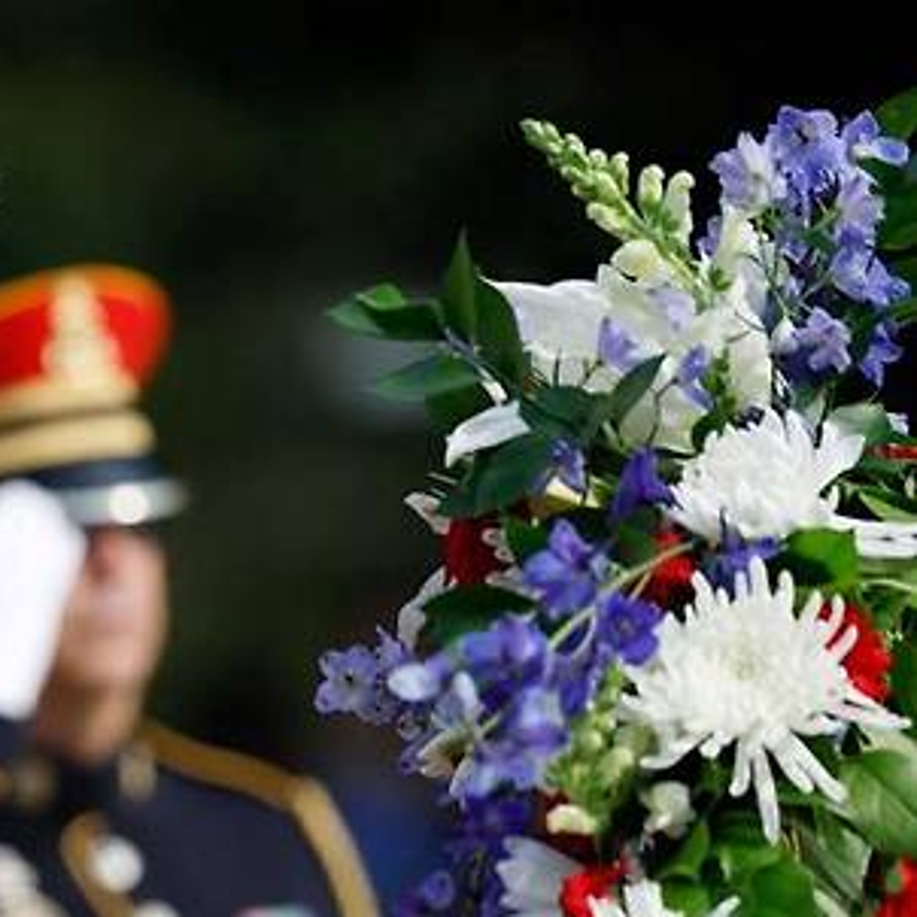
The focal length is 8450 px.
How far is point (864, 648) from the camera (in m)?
6.199
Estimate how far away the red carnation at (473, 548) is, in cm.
664.5
